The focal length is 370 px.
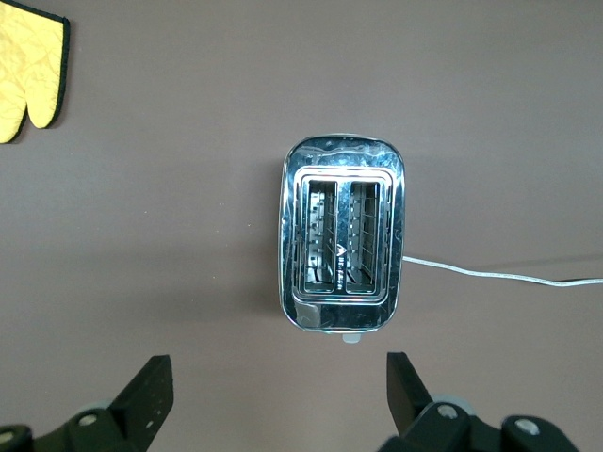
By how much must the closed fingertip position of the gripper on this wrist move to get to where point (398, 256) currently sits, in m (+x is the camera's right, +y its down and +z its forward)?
(0.129, -0.023, 0.292)

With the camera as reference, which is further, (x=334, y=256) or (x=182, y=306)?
(x=182, y=306)

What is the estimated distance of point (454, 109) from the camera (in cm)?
61.5

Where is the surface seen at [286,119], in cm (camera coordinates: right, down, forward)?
(-2.8, -18.3, 61.5)

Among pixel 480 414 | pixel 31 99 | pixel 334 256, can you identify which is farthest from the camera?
pixel 480 414

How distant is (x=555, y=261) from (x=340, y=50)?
0.523 m

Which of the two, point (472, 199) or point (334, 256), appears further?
point (472, 199)

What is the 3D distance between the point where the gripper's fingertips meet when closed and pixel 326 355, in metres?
0.516

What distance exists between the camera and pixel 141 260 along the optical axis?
2.071ft

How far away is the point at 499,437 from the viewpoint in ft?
0.324

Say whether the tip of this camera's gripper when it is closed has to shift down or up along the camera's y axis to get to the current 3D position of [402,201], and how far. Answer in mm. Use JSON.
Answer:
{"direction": "up", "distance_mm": 92}

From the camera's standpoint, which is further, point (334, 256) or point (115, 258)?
point (115, 258)

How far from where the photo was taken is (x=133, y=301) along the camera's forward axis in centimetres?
63.7

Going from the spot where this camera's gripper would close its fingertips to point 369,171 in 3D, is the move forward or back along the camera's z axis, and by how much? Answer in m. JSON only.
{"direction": "forward", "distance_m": 0.278}

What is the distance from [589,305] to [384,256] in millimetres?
460

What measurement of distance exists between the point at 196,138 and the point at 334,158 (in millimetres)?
289

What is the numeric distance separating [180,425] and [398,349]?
41.8 cm

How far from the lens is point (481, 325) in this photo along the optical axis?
25.44 inches

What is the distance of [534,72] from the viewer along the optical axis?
0.611 m

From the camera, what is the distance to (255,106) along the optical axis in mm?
613

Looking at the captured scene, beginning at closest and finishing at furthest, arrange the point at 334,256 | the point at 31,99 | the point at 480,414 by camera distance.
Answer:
the point at 334,256 → the point at 31,99 → the point at 480,414

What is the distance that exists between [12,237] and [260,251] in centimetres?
43.1

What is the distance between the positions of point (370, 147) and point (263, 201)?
0.800 feet

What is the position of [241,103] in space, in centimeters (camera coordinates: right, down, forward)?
(-10.4, -20.9, 61.2)

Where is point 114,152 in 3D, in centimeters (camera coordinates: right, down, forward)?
(-32.2, -12.8, 61.6)

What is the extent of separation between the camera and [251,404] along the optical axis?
65.5cm

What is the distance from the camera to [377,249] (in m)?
0.458
